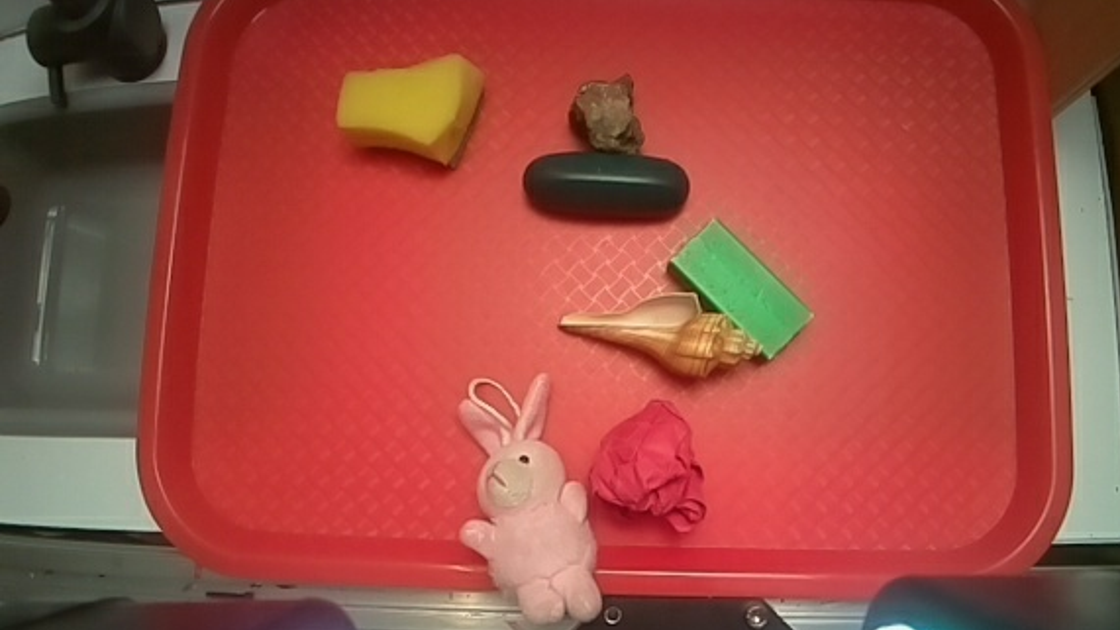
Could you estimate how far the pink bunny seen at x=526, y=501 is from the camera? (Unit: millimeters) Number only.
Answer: 260
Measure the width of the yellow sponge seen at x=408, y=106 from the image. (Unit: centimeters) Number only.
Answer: 3.9
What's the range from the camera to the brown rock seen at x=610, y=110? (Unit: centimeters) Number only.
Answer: 27.6
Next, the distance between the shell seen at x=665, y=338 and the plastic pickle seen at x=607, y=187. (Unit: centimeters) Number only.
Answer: 7.2
